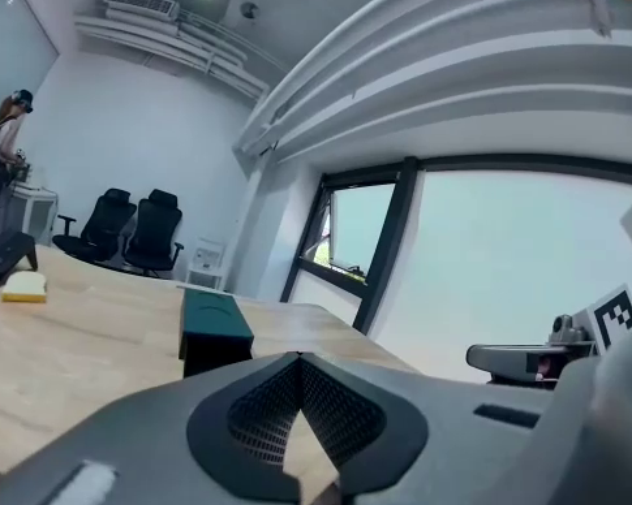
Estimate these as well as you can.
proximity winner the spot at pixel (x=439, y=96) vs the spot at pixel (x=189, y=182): the spot at pixel (x=439, y=96)
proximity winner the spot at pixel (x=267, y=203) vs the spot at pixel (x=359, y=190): the spot at pixel (x=359, y=190)
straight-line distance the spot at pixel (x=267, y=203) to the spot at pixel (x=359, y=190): 1.06 m
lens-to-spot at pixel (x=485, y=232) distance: 0.85 m
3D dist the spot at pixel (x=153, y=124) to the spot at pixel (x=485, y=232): 3.25 m
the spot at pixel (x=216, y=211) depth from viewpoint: 2.38 m
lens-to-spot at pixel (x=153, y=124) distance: 1.67 m
